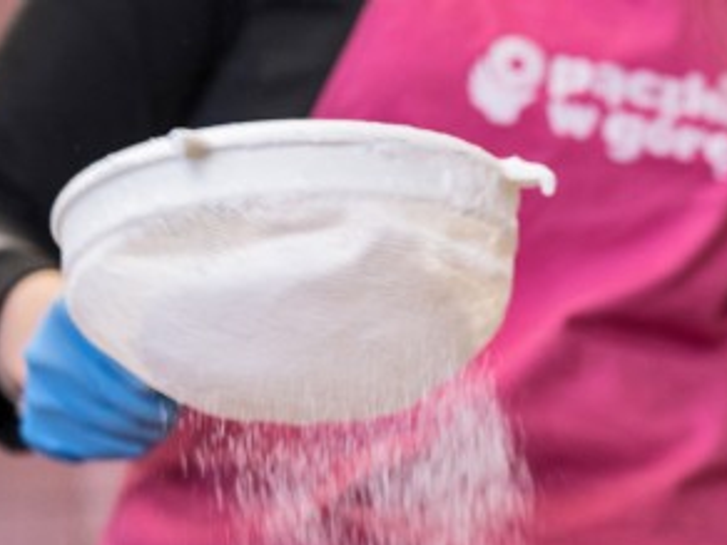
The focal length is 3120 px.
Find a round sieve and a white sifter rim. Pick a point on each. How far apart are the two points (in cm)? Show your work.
Round sieve: at (292, 265), depth ≈ 124.1 cm
White sifter rim: at (285, 138), depth ≈ 122.2 cm
Offset across the image ≈ 4.8 cm
Depth offset = 124.1 - 122.2 = 1.9 cm
Total distance = √(offset across the image² + depth offset²) = √(4.8² + 1.9²) = 5.2 cm
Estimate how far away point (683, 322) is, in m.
1.688
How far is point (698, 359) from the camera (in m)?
1.700
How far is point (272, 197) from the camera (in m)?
1.228
